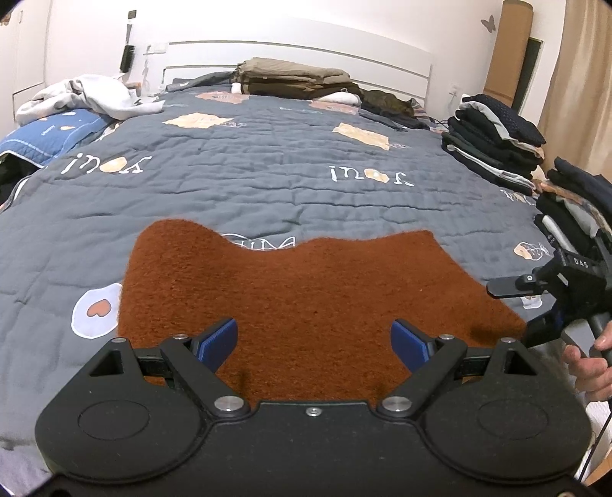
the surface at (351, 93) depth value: 141cm
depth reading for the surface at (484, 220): 52cm
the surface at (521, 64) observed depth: 126cm
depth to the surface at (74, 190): 35cm
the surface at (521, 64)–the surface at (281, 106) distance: 174cm
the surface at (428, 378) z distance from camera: 7cm
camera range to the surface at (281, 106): 108cm
